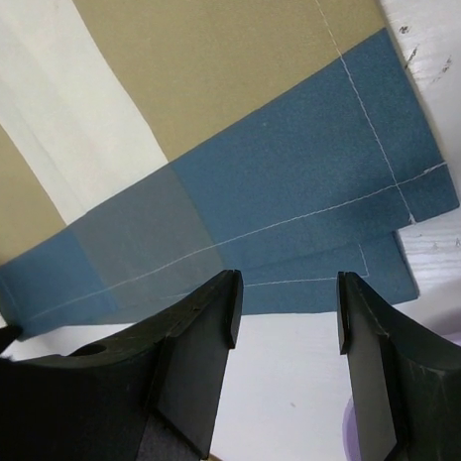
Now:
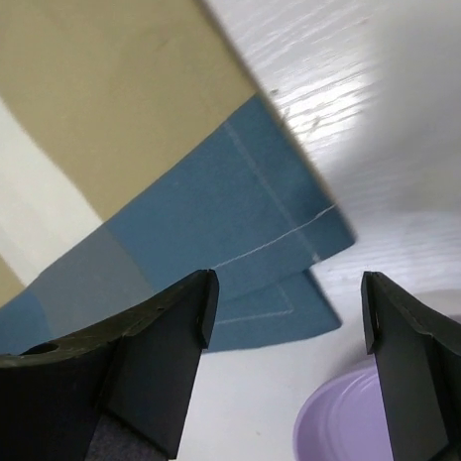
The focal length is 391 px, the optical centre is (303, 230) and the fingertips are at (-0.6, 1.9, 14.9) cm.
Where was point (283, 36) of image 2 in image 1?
out of view
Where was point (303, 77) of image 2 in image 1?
[442, 15]
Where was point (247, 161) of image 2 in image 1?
[358, 103]
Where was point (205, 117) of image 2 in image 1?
[319, 49]
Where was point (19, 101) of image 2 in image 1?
[99, 18]
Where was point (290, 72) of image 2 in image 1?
[429, 8]
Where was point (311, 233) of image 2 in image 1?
[411, 191]
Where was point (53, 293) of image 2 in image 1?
[97, 235]
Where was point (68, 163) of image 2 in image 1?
[143, 92]
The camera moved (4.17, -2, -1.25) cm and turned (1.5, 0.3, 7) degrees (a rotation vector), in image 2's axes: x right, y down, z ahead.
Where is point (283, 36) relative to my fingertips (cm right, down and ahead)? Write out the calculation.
In image 1: out of view, so can't triangulate
Depth ≈ 15.1 cm
Right of the camera = (x - centre x) · depth / focal length = (283 - 303) · 15.1 / 391 = -0.8 cm
Down from the camera = (y - centre y) · depth / focal length = (36 - 230) · 15.1 / 391 = -7.5 cm
From the fingertips = (right, down, depth) - fingertips = (-0.8, -7.5, 15.1) - (-0.6, 1.9, 14.9) = (-0.2, -9.4, 0.2) cm
Would the fingertips close on that exact spot? no
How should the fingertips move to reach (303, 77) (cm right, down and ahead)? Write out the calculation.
In image 1: (442, 15)
Lens distortion: small
Without the rotation = (442, 15) rotated by (-1.5, -0.3, -7) degrees = (412, 14)
Disparity in x = 412 - 303 = 109 px
Pixels from centre = 412 - 303 = 109 px
Depth = (focal length · move right - pixels from centre · move ahead) / disparity = (391 · 4.17 - 109 · (-1.25)) / 109 = (1630.47 - (-136.25)) / 109 = 1766.72 / 109 = 16.2 cm
Right of the camera = (x - centre x) · depth / focal length = (303 - 303) · 16.2 / 391 = 0.0 cm
Down from the camera = (y - centre y) · depth / focal length = (77 - 230) · 16.2 / 391 = -6.3 cm
From the fingertips = (right, down, depth) - fingertips = (0.0, -6.3, 16.2) - (-0.6, 1.9, 14.9) = (0.6, -8.2, 1.3) cm
Would the fingertips close on that exact spot? no
